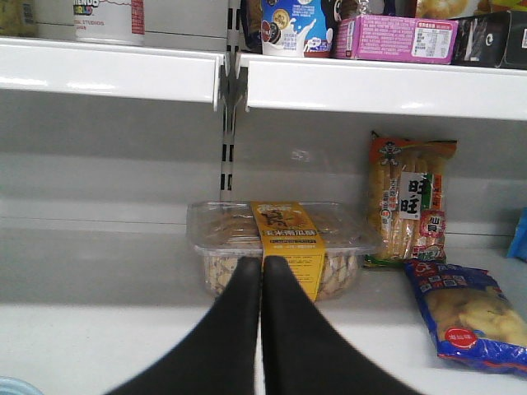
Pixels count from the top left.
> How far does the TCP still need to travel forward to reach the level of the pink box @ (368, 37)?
25.2 centimeters
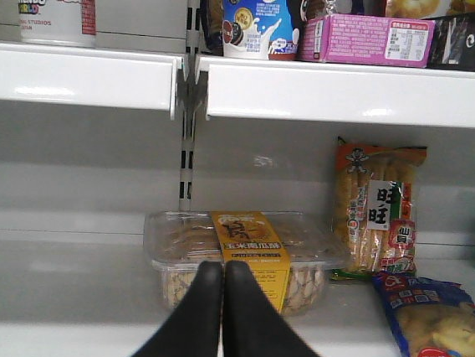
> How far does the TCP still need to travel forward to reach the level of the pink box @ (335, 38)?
23.1 centimeters
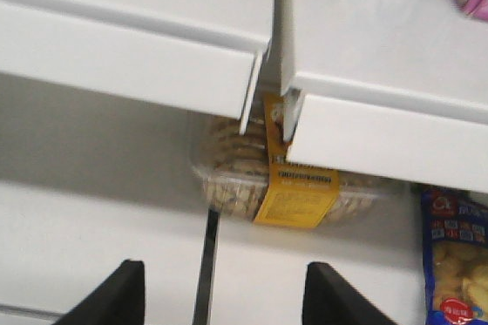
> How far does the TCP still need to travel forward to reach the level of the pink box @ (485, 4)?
15.0 centimeters
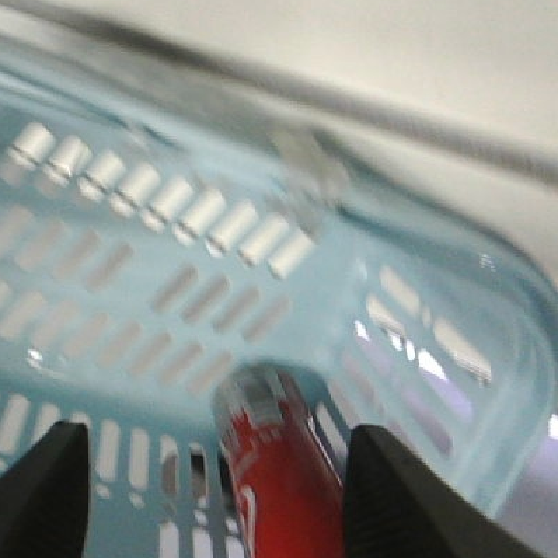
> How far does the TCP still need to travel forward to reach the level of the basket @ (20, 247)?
22.6 centimeters
